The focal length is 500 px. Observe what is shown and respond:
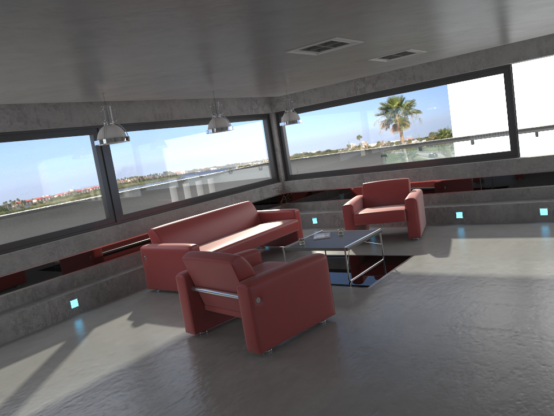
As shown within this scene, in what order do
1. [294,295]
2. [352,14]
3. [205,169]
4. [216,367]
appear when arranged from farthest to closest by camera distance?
[205,169] → [294,295] → [216,367] → [352,14]

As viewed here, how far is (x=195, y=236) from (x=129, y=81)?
2.98 m

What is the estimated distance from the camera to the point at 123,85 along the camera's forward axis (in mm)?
5280

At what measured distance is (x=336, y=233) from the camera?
23.1 feet

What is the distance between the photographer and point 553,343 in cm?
375

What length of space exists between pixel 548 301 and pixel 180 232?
484cm

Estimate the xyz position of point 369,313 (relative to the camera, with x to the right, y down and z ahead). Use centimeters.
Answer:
(91, 105, 494)

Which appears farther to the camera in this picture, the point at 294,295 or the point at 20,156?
the point at 20,156

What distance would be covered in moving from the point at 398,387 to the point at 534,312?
1.70m

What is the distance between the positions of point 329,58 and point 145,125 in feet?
12.1

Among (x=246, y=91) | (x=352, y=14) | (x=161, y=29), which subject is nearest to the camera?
(x=161, y=29)

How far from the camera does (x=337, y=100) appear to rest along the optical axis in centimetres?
986

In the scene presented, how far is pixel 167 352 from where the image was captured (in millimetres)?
4763

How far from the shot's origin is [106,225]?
7.43 metres

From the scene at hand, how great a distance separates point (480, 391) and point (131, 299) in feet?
16.1

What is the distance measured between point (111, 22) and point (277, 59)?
2434mm

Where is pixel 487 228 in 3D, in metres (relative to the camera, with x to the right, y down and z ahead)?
(3.26, 0.32, 7.78)

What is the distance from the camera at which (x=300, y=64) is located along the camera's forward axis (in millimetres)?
5755

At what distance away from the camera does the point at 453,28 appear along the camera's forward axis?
501 cm

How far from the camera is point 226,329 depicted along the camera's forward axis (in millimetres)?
5142

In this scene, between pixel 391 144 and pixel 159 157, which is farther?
pixel 391 144

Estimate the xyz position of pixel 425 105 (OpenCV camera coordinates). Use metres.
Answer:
(2.65, -1.82, 8.95)

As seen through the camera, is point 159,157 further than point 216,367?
Yes
